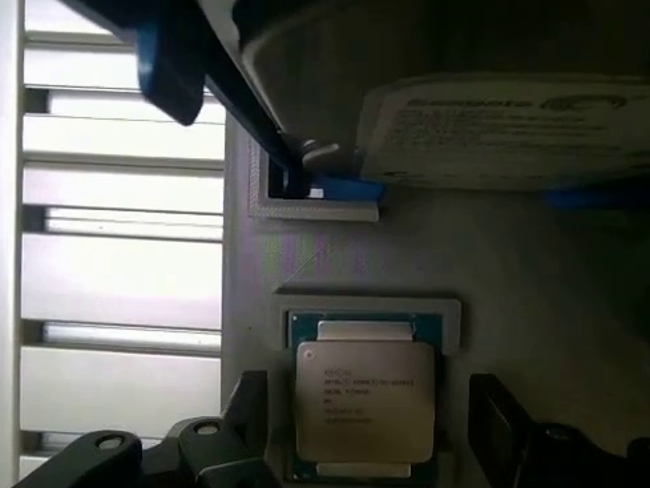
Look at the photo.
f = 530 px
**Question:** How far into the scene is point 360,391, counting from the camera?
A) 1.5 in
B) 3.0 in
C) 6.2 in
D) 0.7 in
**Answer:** C

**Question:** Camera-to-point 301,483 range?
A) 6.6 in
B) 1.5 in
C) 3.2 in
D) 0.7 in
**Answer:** A

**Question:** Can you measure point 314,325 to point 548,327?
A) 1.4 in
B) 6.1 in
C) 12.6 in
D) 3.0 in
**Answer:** D

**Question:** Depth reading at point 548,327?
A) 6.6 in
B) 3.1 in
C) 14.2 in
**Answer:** A

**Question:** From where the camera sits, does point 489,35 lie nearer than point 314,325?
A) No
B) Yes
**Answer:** B

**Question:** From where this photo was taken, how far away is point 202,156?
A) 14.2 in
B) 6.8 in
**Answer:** B

